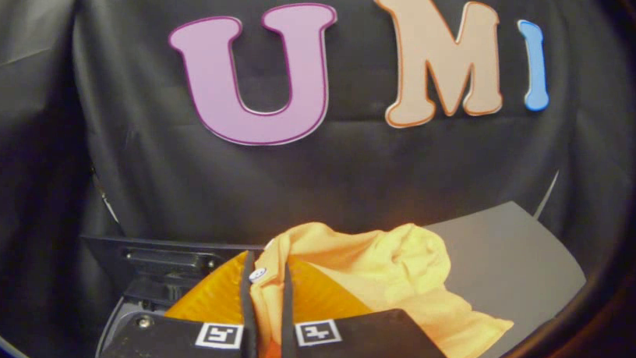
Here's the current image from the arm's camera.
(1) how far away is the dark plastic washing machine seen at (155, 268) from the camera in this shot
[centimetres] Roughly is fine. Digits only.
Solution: 32
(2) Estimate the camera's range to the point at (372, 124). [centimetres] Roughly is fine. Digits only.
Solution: 46
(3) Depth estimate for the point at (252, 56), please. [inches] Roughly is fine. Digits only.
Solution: 15
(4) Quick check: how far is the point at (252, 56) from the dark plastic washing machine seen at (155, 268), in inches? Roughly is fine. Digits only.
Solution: 17
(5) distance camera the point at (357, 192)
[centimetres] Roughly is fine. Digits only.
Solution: 55
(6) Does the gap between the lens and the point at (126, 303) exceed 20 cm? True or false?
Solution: true
